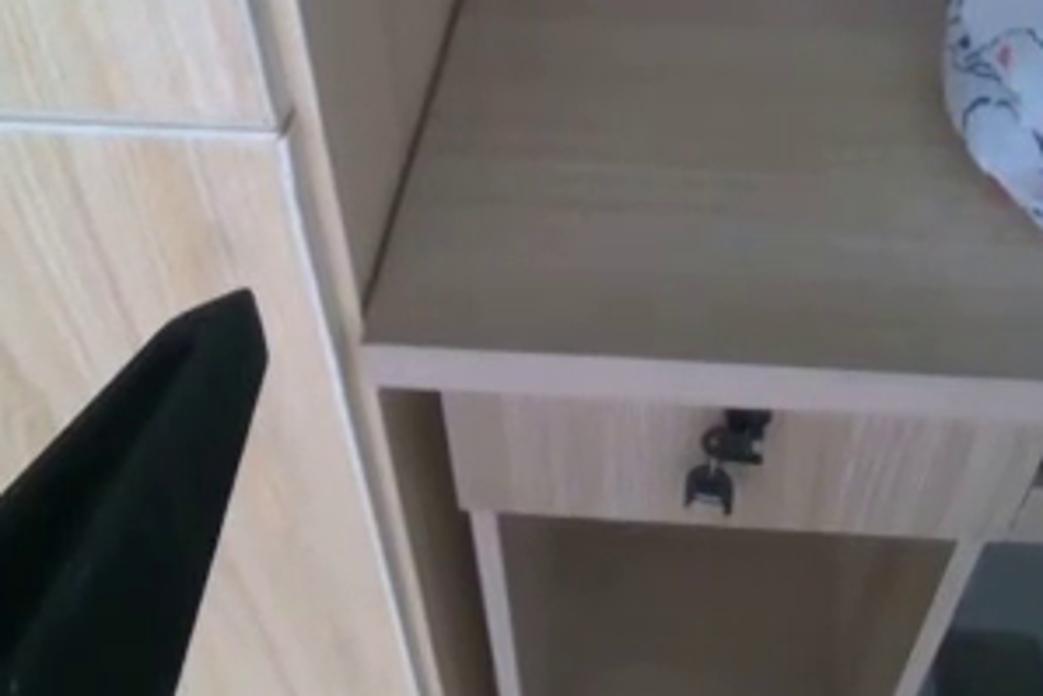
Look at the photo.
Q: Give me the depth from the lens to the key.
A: roughly 54.8 centimetres
